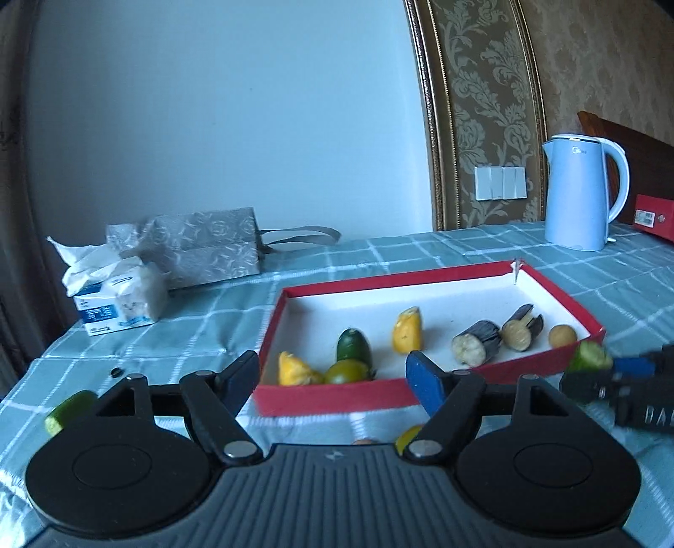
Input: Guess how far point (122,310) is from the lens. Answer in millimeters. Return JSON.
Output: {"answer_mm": 379}
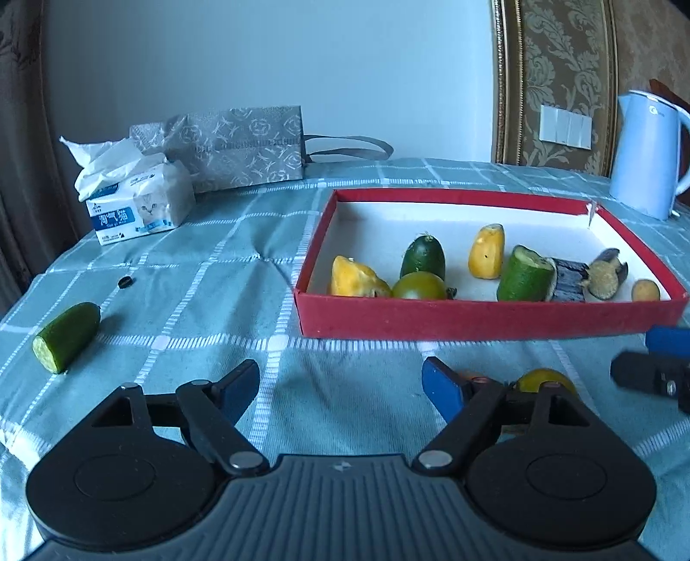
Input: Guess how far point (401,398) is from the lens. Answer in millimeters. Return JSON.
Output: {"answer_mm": 156}
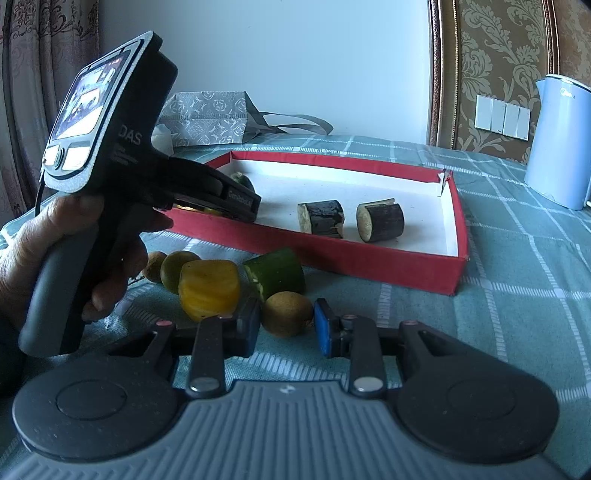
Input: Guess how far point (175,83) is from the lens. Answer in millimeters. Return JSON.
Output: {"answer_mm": 821}
